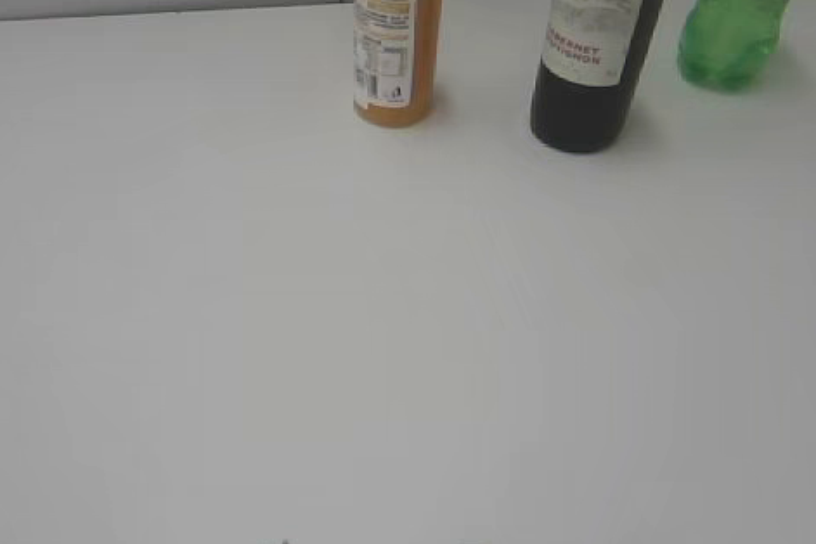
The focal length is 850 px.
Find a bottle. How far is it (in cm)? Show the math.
Pixel: (598, 37)
Edge pixels: (540, 60), (635, 79)
Size in pixels = sqrt((635 - 540)^2 + (79 - 60)^2) = 97 px
True size: about 5.0 cm
Distance from the camera = focal length * true size / size in pixels = 850 * 5.0 / 97 = 43.8 cm
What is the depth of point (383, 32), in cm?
44.8
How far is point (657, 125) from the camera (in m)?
0.51
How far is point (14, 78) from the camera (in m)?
0.50
